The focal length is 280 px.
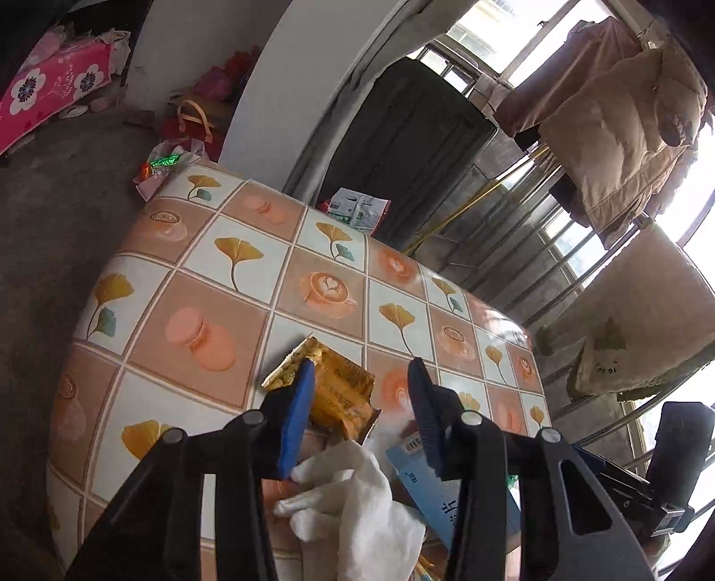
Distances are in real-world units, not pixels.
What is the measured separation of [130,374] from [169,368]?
0.032 metres

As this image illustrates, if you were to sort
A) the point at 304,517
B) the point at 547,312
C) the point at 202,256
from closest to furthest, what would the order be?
1. the point at 304,517
2. the point at 202,256
3. the point at 547,312

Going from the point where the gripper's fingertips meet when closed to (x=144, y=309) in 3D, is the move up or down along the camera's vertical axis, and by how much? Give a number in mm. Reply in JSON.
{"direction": "up", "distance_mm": 28}

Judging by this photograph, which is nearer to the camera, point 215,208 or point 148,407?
point 148,407

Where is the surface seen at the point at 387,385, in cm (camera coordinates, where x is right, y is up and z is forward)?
(2.9, -8.3, 25.6)

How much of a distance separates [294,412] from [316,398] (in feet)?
0.384

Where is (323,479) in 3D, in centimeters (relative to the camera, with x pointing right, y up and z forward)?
(-2.4, -12.6, 16.1)

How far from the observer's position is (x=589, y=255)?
885 millimetres

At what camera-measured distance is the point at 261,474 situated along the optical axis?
63 millimetres

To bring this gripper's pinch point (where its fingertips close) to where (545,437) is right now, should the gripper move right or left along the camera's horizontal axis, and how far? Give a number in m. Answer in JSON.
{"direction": "right", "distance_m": 0.057}

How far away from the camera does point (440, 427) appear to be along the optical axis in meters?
0.074

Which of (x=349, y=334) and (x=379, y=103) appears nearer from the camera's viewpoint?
(x=349, y=334)

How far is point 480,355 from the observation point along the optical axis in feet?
1.234

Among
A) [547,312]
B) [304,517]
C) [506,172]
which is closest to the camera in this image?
[304,517]

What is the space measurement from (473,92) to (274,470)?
1.584 meters

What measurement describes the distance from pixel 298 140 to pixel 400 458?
36.44 inches

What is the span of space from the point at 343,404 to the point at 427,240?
126.1cm

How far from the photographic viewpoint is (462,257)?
1.484 metres

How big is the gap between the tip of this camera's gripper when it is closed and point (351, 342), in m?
0.137

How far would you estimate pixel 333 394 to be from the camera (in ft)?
0.669

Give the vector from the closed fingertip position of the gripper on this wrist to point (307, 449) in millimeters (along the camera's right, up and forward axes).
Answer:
(-37, -76, 49)

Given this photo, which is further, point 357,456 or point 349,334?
point 349,334

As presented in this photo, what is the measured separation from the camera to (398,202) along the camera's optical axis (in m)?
0.995

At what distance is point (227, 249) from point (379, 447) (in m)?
0.236

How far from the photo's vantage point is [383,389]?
25.0cm

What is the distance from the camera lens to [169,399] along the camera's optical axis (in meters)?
0.144

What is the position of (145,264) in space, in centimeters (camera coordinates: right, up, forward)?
(-19.1, 3.2, 19.0)
